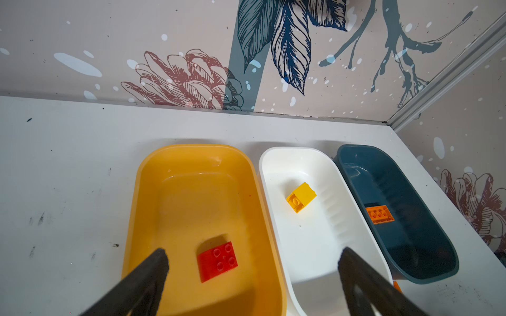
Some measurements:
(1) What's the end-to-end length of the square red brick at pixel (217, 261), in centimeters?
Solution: 4.9
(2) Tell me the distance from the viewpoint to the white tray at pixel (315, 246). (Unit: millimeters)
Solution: 305
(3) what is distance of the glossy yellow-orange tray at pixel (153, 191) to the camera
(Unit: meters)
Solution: 0.268
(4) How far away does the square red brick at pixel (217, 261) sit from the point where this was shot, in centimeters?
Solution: 23.5
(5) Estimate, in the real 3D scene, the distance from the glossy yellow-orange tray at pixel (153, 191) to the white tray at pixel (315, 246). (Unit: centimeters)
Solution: 27.7
